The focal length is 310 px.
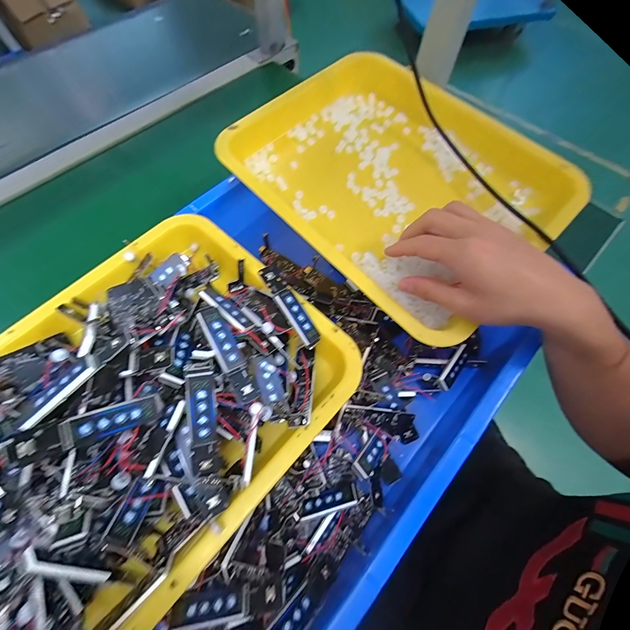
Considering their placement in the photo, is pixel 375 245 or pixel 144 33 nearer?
pixel 375 245

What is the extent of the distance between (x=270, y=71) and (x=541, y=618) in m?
0.826

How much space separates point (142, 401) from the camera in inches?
8.32

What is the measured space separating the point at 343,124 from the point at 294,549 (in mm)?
445

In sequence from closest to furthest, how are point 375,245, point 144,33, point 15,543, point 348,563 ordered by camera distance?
point 15,543 → point 348,563 → point 375,245 → point 144,33

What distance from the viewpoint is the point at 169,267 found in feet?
0.943

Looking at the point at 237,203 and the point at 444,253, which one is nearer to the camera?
the point at 444,253

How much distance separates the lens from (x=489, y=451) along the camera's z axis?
464mm

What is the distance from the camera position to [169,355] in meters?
0.230

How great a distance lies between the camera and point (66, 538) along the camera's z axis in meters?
0.186

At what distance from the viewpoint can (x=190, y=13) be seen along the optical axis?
2.326 feet

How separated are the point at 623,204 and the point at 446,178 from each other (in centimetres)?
194.8

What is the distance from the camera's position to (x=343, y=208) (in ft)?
1.130

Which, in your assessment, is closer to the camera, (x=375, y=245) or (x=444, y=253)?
(x=444, y=253)

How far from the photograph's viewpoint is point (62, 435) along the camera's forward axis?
18.2 cm

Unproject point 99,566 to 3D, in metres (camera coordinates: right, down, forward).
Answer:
(-0.139, 0.163, 0.202)

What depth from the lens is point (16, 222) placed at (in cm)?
53.1

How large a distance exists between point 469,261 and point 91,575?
331mm

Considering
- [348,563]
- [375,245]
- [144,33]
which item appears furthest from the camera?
[144,33]

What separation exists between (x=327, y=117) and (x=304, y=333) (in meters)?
0.292

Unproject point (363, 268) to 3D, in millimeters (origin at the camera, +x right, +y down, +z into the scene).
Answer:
(49, -47, 316)

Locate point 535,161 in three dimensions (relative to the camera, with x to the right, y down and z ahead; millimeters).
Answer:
(243, -170, 347)

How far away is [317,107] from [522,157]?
0.253 metres
